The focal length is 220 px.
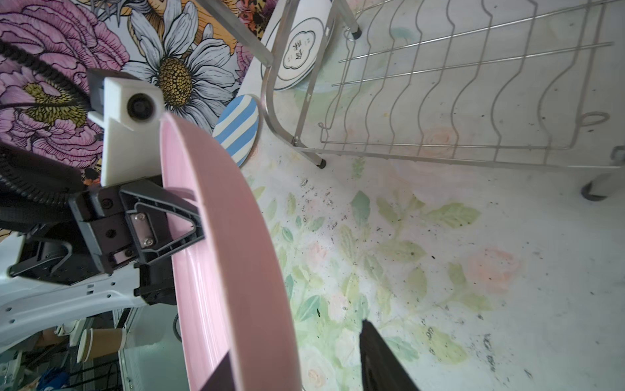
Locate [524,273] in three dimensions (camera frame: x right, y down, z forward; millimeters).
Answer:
(208, 72, 218)

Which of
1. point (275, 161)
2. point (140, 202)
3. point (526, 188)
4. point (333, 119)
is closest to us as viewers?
point (140, 202)

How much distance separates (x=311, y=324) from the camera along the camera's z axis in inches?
13.32

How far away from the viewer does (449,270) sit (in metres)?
0.254

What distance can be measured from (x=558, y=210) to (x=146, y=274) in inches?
22.14

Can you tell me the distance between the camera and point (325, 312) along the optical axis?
0.329 meters

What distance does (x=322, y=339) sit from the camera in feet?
1.057

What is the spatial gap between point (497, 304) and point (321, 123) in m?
0.337

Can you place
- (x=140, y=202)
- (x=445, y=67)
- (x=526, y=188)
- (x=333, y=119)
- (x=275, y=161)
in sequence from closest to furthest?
(x=140, y=202)
(x=526, y=188)
(x=445, y=67)
(x=333, y=119)
(x=275, y=161)

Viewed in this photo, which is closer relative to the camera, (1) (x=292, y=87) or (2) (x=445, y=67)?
(2) (x=445, y=67)

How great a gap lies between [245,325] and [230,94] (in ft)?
2.371

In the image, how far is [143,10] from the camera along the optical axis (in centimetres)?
48.3

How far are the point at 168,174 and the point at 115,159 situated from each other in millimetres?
48

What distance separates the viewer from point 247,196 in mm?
83

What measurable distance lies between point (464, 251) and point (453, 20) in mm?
289

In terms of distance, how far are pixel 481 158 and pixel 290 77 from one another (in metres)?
0.392

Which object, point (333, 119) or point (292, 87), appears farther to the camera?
point (292, 87)

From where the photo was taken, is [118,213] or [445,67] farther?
[445,67]

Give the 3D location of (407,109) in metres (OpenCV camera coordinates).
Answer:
(0.135, -0.114, 0.327)

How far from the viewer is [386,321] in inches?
10.97

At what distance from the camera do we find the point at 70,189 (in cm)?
20.2

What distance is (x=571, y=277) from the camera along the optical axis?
0.661 feet

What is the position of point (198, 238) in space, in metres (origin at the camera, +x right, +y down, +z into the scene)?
(-0.091, 0.032, 0.173)
